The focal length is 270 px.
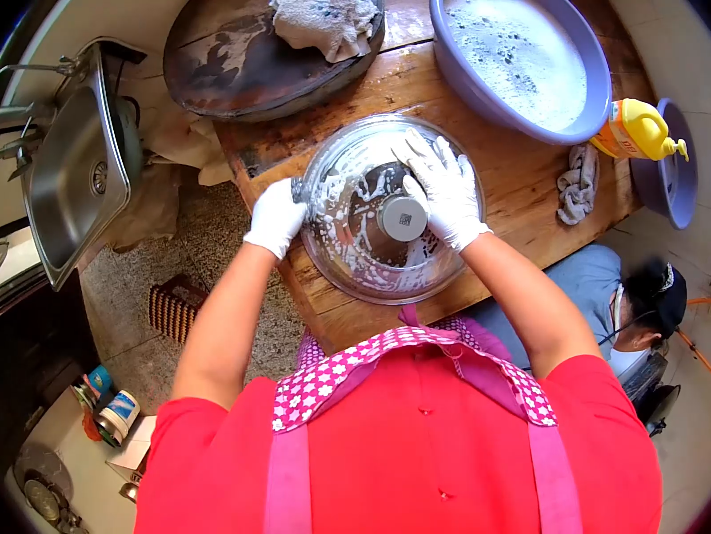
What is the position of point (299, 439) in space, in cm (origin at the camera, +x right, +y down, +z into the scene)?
(-3.7, 11.2, 14.9)

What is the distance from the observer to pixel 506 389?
0.157 metres

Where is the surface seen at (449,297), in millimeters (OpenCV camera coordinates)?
(181, 59, 505)

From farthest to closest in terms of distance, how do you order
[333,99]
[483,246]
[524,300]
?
[333,99]
[483,246]
[524,300]

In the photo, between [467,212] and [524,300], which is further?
[467,212]

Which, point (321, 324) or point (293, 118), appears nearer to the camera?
point (293, 118)

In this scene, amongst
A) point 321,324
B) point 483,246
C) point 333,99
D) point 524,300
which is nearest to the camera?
point 524,300

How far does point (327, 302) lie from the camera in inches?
19.92

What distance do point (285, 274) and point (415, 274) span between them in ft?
0.771

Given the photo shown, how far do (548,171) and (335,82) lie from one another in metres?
0.435

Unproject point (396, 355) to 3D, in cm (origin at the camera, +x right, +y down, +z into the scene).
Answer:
(3.4, 7.5, 22.3)

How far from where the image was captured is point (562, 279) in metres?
0.470

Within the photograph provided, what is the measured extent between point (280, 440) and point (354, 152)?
364 mm

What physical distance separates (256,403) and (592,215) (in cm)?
71.4

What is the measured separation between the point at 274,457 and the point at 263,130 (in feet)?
1.524

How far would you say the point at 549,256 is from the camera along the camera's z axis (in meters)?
0.476

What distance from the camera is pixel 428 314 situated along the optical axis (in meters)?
0.512

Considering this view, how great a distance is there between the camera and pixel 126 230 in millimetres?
702

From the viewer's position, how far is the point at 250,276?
31.3cm

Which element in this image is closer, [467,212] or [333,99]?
[467,212]

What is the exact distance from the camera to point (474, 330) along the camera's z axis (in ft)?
1.967

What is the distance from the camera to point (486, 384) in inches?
6.67

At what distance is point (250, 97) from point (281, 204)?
0.182 m
